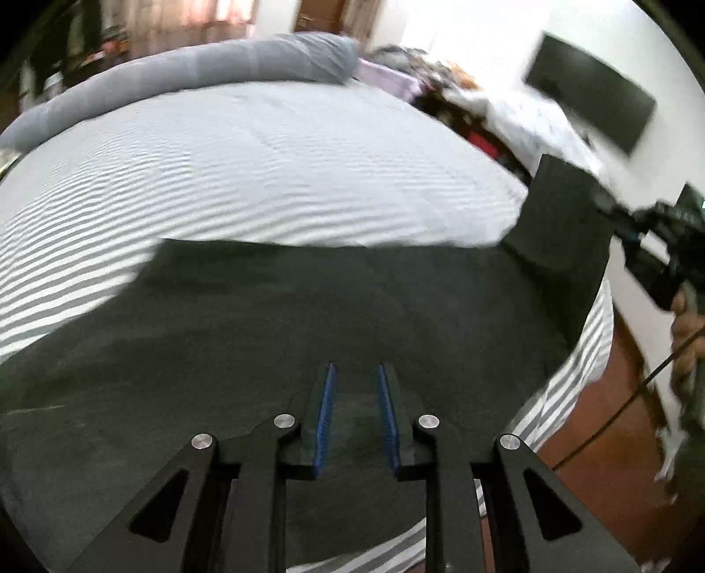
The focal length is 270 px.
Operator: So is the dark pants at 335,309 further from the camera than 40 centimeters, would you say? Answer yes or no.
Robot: No.
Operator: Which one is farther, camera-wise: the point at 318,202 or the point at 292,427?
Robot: The point at 318,202.
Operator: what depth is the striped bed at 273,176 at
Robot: Approx. 29.5 centimeters.
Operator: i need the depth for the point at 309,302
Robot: Approx. 20.3 centimeters.
